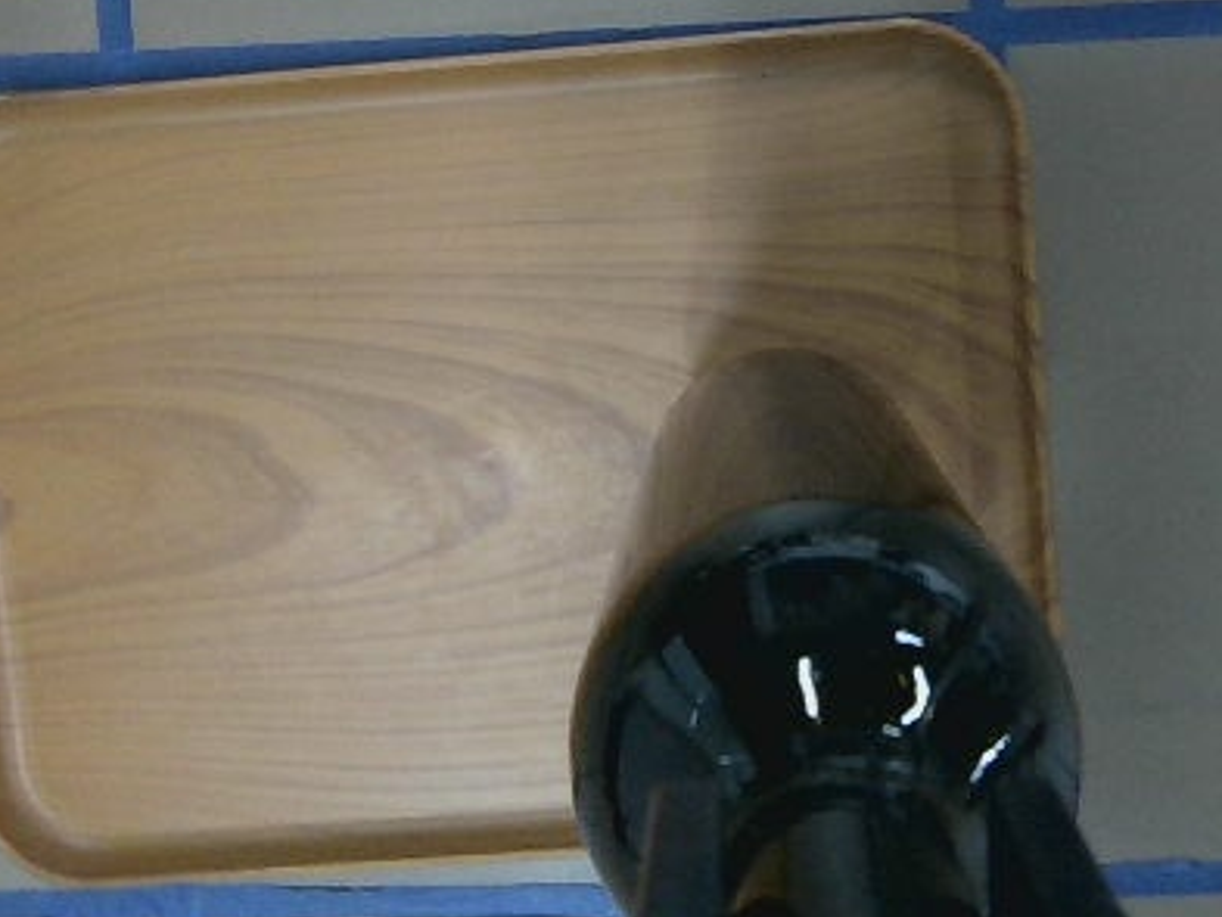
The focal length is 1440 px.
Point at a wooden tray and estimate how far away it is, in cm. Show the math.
Position in the image: (306, 359)
Edges: (453, 59), (518, 849)
Apparent size = √((518 − 453)² + (849 − 59)²) = 793 px
Actual size ≈ 22.6 cm
Distance from the camera = focal length × actual size / apparent size = 1440 × 22.6 / 793 = 41.0 cm
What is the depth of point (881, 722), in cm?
17.0
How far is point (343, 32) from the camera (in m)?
0.40
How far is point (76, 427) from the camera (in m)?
0.41
